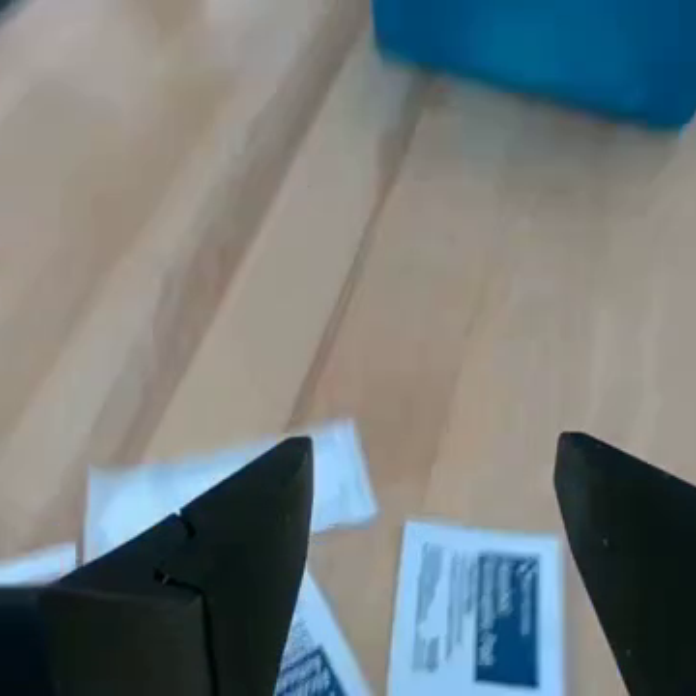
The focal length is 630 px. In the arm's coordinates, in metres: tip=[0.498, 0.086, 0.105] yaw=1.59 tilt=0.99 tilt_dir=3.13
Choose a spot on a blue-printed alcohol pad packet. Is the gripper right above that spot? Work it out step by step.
Blue-printed alcohol pad packet: pixel (478, 588)
Where the gripper would land: (394, 603)
Offset right in the image ≈ 0.026 m
Offset up in the image ≈ 0.004 m
Image right, in the arm's axes = (cos(yaw), sin(yaw)) = (cos(1.59), sin(1.59)) = (-0.019, 1.000)
Image up, in the arm's axes = (-sin(yaw), cos(yaw)) = (-1.000, -0.019)
Move = offset right × image right + offset up × image up = 0.026 × (-0.019, 1.000) + 0.004 × (-1.000, -0.019) = (-0.004, 0.026) m
Target = tip + move = (0.498, 0.086) + (-0.004, 0.026) = (0.494, 0.112) m
Distance to move = √((-0.004)² + 0.026²) = 0.026 m
Lined up (within 0.02 m)? 0.026 ≥ 0.02, so no
